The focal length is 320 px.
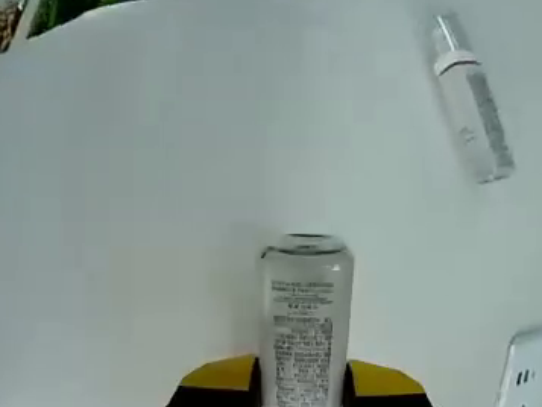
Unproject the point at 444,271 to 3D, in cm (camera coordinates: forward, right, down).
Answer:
(19.0, 11.6, 4.5)

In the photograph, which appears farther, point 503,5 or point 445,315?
point 503,5

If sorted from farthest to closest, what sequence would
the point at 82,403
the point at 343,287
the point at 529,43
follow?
the point at 529,43
the point at 82,403
the point at 343,287

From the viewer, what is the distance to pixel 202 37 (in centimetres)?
19.4

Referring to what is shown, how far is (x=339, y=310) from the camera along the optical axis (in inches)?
3.36

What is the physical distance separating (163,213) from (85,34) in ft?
0.516

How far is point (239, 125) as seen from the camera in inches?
7.52

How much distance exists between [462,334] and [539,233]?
110 millimetres

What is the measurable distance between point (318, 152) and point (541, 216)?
0.197 meters

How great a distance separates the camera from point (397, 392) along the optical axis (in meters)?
0.074

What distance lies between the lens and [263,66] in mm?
194

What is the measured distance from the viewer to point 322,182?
19.1 cm

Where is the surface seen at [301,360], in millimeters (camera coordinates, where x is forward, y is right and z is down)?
(87, 8, 47)

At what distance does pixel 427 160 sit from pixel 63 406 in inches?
12.88

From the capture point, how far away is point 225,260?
0.186m

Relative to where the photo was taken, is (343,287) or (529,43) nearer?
(343,287)

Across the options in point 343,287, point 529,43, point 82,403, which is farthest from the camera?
point 529,43

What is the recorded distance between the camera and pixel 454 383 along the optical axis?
0.185 meters

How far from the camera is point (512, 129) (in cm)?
19.9

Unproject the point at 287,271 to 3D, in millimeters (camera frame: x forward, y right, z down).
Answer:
(86, 4, 18)

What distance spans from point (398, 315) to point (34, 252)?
255mm

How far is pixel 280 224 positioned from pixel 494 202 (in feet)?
0.518
